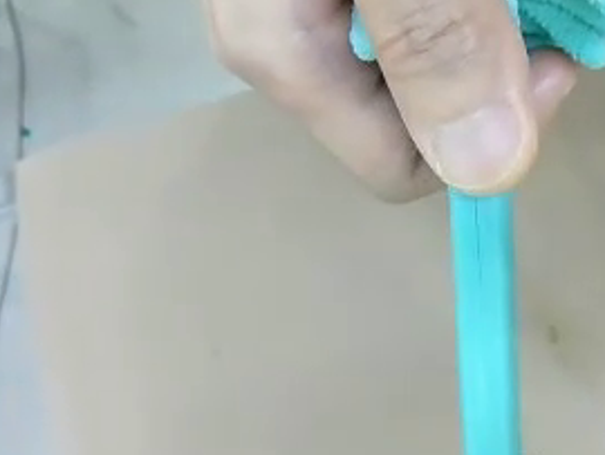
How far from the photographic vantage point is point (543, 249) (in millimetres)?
418

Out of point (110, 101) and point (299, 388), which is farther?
point (110, 101)

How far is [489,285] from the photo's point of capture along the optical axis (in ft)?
0.431

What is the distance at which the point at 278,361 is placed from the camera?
0.455m

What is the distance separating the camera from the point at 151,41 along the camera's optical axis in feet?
5.120

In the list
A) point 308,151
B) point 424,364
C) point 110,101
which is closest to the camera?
point 424,364

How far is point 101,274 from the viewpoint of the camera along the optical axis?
495mm

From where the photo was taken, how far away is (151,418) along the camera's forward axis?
475 millimetres

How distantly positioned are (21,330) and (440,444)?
4.275 feet

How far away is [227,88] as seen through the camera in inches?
58.67

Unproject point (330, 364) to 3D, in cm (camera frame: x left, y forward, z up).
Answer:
(-1.5, 44.5, -7.5)

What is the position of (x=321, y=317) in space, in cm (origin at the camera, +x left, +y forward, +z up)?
(-1.0, 45.0, -4.9)

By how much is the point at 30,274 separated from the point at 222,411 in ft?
0.523

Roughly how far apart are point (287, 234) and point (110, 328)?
0.127 m

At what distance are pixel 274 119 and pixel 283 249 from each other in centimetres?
7.6

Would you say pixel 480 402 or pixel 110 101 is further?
pixel 110 101

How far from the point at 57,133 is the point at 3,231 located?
0.741 feet

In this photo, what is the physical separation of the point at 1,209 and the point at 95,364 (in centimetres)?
123.1

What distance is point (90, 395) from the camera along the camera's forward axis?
489mm

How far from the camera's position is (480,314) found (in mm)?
131

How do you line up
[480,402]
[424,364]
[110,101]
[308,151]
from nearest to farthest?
1. [480,402]
2. [424,364]
3. [308,151]
4. [110,101]

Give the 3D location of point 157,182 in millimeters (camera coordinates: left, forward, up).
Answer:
(88, 490, 27)
